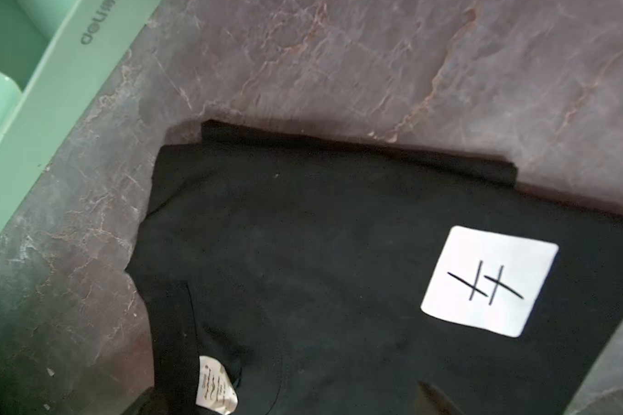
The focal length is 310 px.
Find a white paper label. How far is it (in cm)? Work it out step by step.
Pixel: (493, 268)
Edge pixels: (476, 327), (500, 234)
Span in pixels = √((500 - 476)² + (327 - 234)²) = 96 px
Actual span ≈ 4.8 cm
Depth = focal length · actual span / span in pixels = 310 · 4.8 / 96 = 15.5 cm
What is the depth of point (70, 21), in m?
0.129
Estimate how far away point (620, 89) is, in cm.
13.0
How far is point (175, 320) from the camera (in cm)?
21.2
